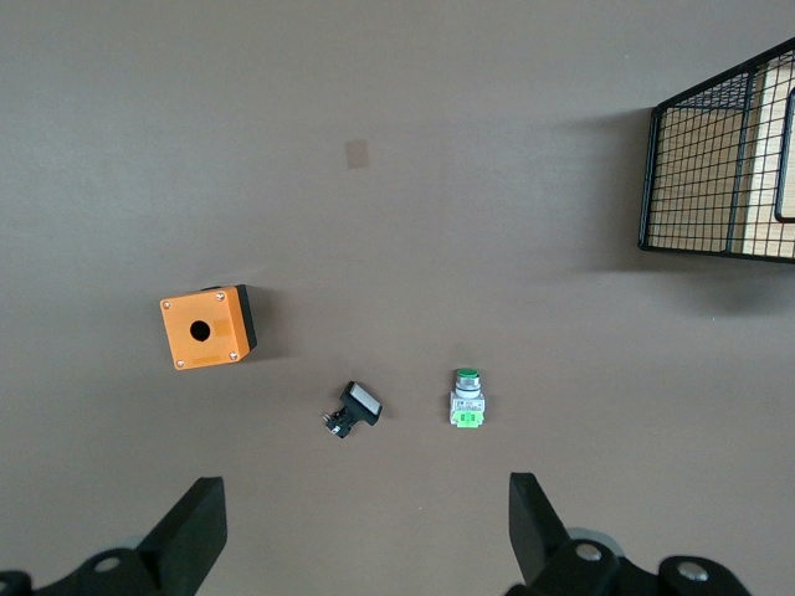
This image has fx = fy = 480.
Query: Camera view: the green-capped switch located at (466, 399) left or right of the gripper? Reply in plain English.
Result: Horizontally, the green-capped switch located at (466, 399) is offset from the gripper to the right.
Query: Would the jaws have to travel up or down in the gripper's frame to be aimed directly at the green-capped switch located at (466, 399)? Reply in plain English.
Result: In the gripper frame, the vertical direction toward the green-capped switch located at (466, 399) is down.
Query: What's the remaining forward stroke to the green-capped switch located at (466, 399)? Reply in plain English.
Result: The axial distance from the jaws to the green-capped switch located at (466, 399) is 38cm.
